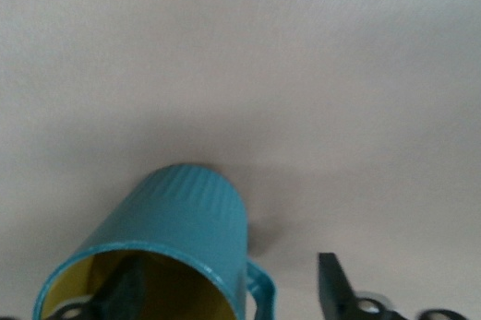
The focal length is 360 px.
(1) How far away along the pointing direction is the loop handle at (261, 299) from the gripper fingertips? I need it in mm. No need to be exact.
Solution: 33mm
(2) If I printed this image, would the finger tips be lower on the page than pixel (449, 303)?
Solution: no
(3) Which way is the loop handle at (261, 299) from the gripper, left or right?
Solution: right
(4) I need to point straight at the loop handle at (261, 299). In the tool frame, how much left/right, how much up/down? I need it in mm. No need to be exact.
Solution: 15mm right, then 37mm down
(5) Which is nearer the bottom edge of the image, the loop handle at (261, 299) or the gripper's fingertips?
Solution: the loop handle at (261, 299)
